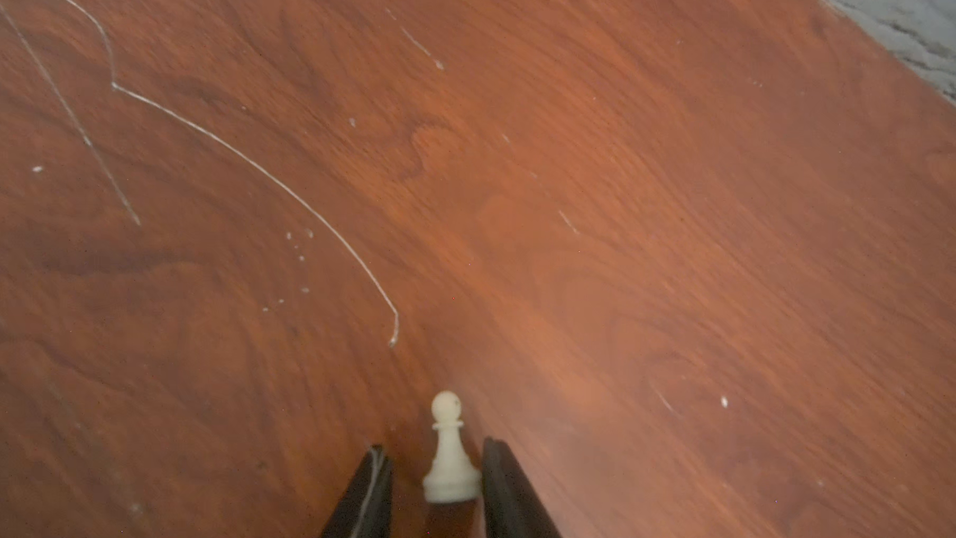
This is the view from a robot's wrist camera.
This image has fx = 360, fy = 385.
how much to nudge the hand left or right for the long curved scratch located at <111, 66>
4.1 inches to the left
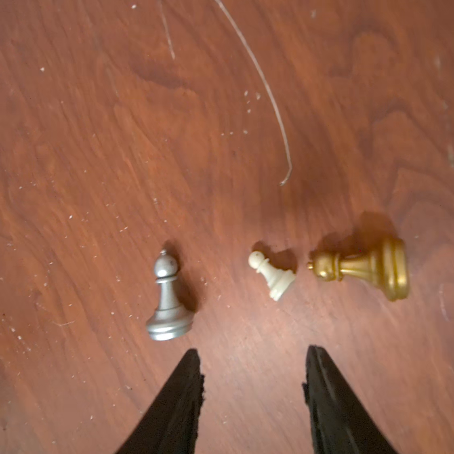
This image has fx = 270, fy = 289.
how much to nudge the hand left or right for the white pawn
0.4 inches to the right
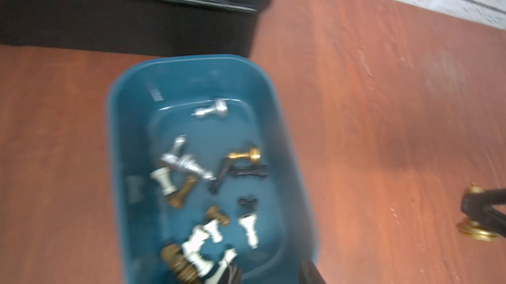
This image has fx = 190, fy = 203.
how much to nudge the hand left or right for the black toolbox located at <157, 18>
4.9 inches to the left
